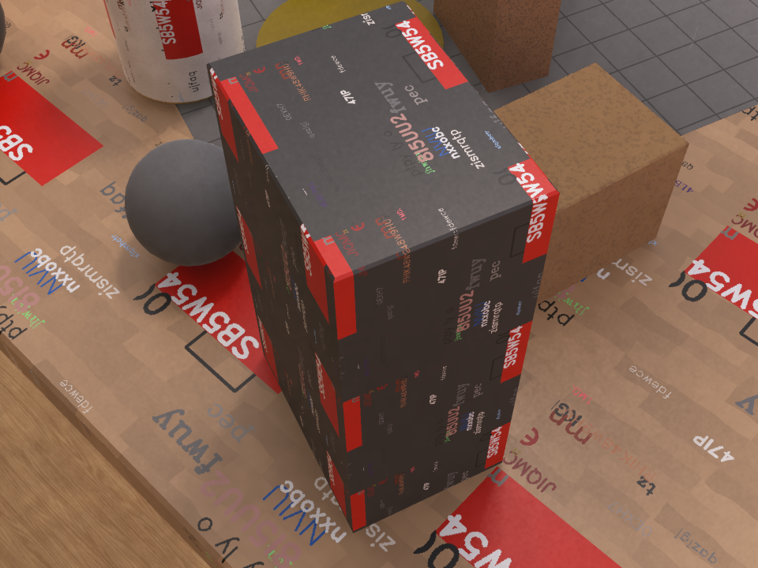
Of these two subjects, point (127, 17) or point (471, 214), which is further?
point (127, 17)

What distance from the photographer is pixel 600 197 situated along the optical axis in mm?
392

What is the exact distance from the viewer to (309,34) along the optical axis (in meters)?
0.294

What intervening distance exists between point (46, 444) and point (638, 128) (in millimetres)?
1193

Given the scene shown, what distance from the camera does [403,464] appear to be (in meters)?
0.342

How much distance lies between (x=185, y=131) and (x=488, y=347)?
25.7 centimetres

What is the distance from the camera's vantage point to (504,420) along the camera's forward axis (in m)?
0.356

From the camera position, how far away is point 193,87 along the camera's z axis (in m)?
0.498

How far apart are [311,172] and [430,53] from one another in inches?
2.31

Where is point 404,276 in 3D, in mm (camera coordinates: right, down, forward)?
(7, -2, 252)

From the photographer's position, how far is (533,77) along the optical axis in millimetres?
518

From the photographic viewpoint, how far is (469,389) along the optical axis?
12.64 inches

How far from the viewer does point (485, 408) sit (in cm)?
33.9

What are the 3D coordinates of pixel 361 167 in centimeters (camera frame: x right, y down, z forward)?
(-0.5, -3.2, 26.1)

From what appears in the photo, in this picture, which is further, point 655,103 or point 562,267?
point 655,103

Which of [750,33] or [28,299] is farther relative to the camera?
[750,33]

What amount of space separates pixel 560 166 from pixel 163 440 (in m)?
0.197
